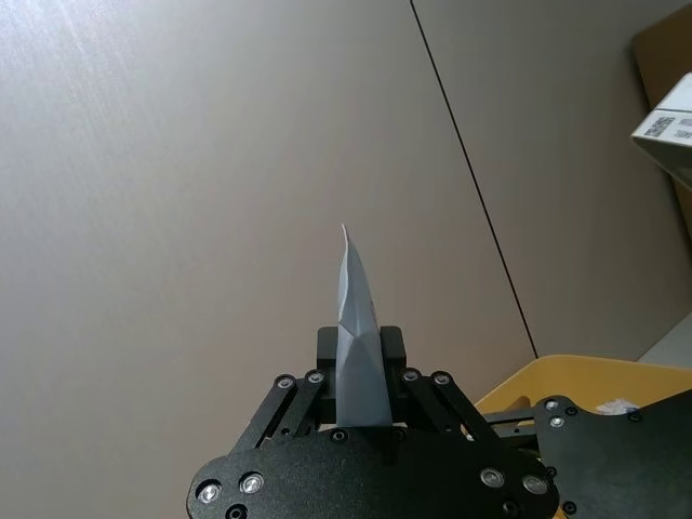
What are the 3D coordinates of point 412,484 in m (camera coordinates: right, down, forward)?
(0.019, 0.064, 0.121)

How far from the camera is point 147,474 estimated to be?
371 mm

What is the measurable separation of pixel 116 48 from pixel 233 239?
0.206 meters

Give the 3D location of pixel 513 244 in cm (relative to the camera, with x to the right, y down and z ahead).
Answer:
(23.4, -2.3, 59.2)

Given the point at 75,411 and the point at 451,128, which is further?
the point at 451,128

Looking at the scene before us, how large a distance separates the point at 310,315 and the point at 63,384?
0.227 meters

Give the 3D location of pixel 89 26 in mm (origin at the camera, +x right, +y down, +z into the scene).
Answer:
(-232, -214, 383)

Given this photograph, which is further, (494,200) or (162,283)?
(494,200)

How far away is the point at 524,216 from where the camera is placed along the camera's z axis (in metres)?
0.607

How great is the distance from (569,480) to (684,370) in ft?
1.279

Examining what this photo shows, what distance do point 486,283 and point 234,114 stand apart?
375mm

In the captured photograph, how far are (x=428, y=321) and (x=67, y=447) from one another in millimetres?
381

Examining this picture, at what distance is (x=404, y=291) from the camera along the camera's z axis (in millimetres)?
507

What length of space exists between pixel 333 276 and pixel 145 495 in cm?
26.8

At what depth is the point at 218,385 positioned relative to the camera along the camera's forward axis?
0.404 meters

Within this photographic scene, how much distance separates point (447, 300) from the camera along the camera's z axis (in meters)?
0.534

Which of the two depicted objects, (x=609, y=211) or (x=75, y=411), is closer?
(x=75, y=411)

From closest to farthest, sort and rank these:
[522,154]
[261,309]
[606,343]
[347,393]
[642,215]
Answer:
[347,393] < [261,309] < [522,154] < [606,343] < [642,215]

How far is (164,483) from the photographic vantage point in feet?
1.234

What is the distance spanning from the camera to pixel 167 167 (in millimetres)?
401

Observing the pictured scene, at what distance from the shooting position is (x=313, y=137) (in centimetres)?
47.2

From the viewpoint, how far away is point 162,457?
0.377 meters

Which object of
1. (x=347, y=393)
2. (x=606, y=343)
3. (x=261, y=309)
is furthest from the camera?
(x=606, y=343)
